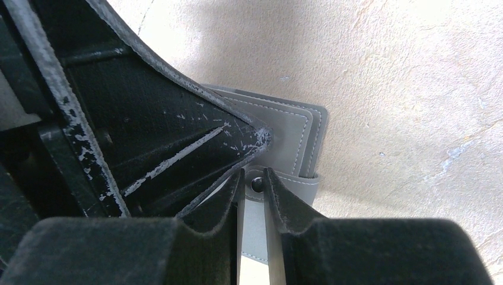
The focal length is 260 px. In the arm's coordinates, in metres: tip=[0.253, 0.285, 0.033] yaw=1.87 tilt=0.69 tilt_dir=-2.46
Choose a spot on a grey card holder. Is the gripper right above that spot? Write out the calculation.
Grey card holder: pixel (296, 119)
Spot straight below the gripper: (264, 161)
Offset right in the picture ≈ 0.023 m
Offset up in the picture ≈ 0.032 m
Picture right, in the arm's axes = (cos(yaw), sin(yaw)) = (cos(1.87), sin(1.87)) = (-0.295, 0.956)
Picture up, in the arm's axes = (-sin(yaw), cos(yaw)) = (-0.956, -0.295)
Move = offset right × picture right + offset up × picture up = 0.023 × (-0.295, 0.956) + 0.032 × (-0.956, -0.295) = (-0.037, 0.013) m
New position = tip + move = (0.253, 0.285) + (-0.037, 0.013) = (0.216, 0.298) m
Length of the move = √((-0.037)² + 0.013²) = 0.039 m
Lined up (within 0.02 m)? 0.039 ≥ 0.02, so no
